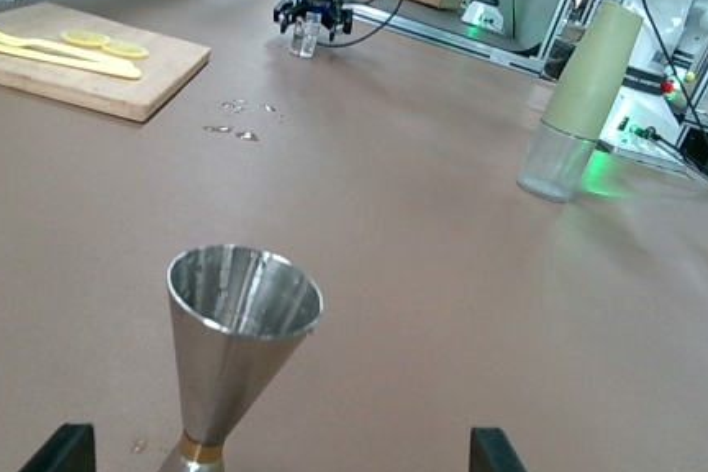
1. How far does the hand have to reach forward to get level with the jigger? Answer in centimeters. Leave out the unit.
4.2
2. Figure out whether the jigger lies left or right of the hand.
left
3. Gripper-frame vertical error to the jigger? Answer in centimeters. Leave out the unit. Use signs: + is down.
-2.4
